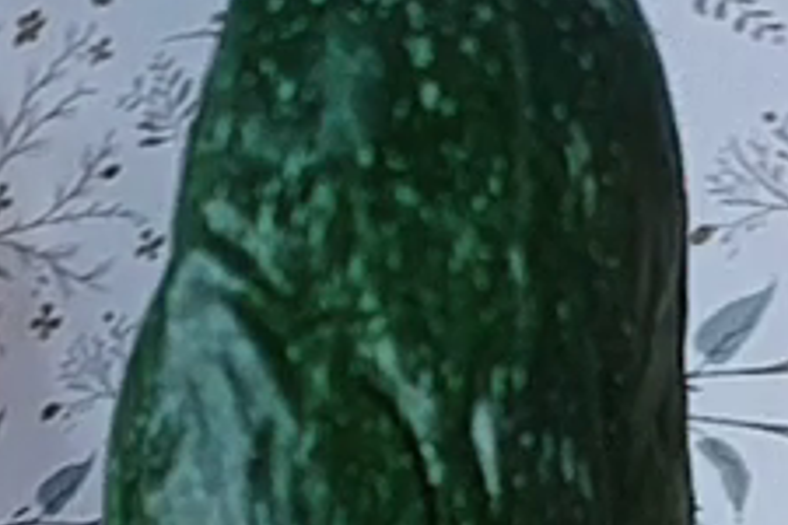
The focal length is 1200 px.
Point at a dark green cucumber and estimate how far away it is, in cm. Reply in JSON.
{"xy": [397, 519], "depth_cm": 6.7}
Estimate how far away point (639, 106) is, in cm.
7.6
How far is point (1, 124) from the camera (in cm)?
50.1
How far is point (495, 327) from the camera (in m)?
0.069
